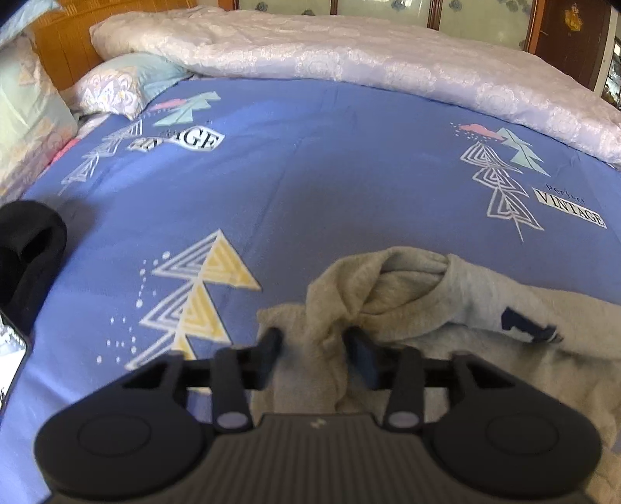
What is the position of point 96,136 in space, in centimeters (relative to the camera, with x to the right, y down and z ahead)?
(-41.5, -24.2, 37.9)

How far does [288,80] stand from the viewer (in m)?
0.493

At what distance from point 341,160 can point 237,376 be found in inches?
10.79

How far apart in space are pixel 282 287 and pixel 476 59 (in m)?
0.809

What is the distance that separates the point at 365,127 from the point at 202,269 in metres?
0.289

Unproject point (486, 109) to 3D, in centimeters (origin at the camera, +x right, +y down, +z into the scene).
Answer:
(34.2, -31.9, 44.9)

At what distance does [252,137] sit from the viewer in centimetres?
33.3

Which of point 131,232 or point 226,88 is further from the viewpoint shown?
point 226,88

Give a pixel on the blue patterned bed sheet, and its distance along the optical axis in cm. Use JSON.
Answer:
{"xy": [311, 174], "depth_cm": 28.5}

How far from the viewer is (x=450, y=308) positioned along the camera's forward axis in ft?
0.504

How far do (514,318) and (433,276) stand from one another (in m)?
0.061

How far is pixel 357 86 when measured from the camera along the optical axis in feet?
1.566

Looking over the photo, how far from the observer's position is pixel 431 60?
1.547 feet

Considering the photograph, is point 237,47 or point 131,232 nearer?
point 131,232

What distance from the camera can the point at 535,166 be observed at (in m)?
0.346

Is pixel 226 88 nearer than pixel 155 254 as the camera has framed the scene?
No

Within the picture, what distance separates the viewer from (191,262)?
212mm

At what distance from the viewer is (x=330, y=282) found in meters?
0.151
